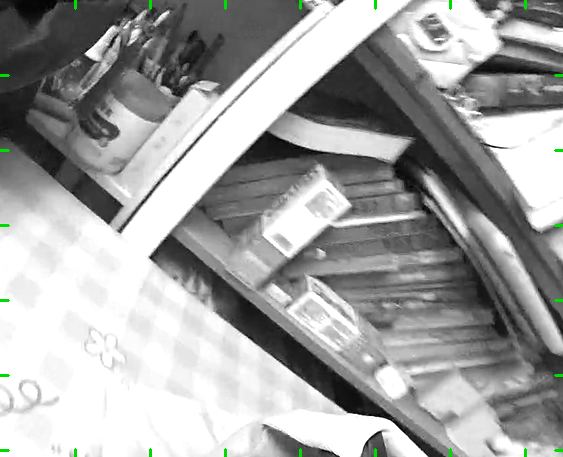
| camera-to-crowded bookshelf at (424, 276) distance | 24.2 inches |
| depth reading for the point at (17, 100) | 17.2 inches |
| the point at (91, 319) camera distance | 14.9 inches |
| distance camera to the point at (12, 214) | 15.3 inches |
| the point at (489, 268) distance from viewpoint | 22.0 inches |
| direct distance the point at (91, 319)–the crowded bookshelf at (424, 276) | 16.1 inches |
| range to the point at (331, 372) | 24.4 inches |
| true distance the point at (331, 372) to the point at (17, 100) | 19.3 inches |
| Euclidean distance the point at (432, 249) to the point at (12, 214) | 18.7 inches |
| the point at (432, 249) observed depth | 23.8 inches |
